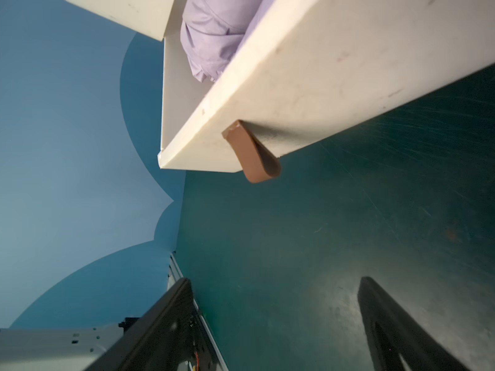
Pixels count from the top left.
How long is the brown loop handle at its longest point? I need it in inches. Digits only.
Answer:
1.4
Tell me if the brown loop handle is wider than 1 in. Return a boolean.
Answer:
False
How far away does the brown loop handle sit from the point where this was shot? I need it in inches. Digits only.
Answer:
4.2
